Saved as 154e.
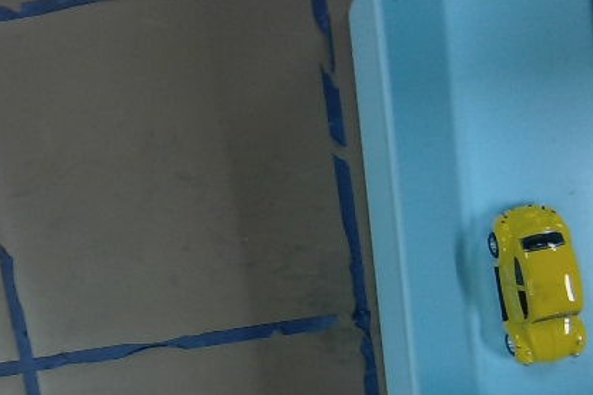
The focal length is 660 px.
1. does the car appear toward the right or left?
right
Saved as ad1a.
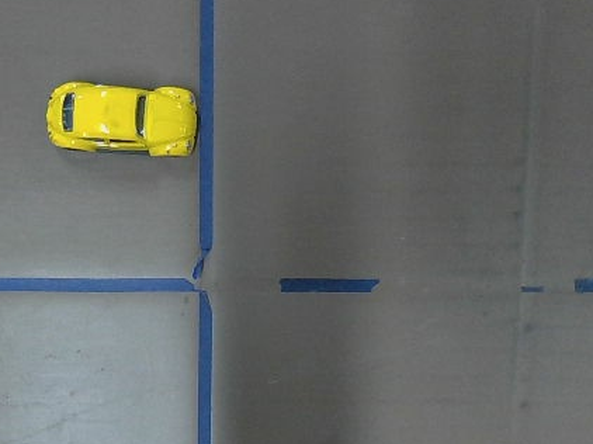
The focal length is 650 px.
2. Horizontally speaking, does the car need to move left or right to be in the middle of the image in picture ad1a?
right
